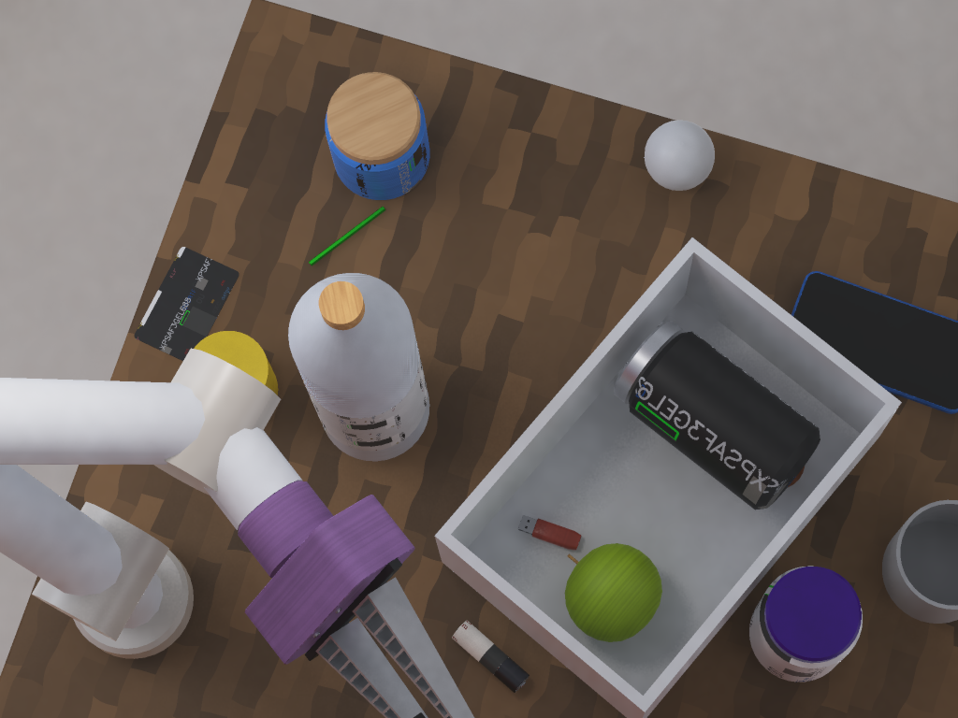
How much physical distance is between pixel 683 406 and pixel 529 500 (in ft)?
0.553

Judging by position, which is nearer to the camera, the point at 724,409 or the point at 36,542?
the point at 36,542

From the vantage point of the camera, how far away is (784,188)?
188.7 centimetres

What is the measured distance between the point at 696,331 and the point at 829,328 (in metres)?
0.106

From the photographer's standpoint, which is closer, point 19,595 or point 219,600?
point 219,600

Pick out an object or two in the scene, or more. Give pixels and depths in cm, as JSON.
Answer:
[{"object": "battery", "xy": [490, 656], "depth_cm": 178.2}]

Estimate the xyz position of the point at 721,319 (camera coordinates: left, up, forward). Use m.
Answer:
(-0.194, 0.032, 1.847)

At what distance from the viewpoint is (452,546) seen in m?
1.701

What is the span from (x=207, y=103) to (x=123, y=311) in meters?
0.269

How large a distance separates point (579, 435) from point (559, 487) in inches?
1.78

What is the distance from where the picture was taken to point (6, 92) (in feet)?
8.958

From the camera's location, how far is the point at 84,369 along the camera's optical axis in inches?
104.08

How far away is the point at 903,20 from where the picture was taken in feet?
8.922

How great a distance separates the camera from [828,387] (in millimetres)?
1790

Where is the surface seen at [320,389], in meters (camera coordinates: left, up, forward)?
(0.112, -0.021, 1.629)

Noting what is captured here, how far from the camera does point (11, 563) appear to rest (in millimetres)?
2591

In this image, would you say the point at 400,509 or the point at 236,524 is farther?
the point at 400,509

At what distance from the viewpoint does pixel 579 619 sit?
5.738ft
